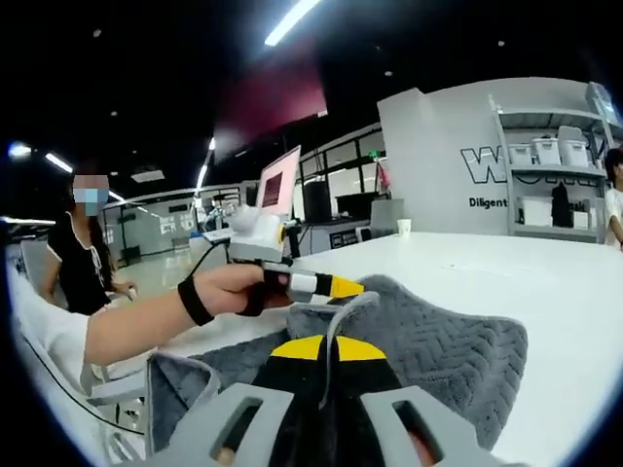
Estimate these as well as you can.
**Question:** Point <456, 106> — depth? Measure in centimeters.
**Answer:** approximately 179.5 cm

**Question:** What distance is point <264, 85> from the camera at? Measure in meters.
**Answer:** approximately 0.552 m

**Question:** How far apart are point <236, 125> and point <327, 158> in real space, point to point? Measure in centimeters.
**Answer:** approximately 421.1 cm

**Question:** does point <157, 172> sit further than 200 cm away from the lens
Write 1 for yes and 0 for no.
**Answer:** 1

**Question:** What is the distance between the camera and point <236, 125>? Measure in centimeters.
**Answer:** approximately 66.6 cm

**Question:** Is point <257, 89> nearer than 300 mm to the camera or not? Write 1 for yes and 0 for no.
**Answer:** 0

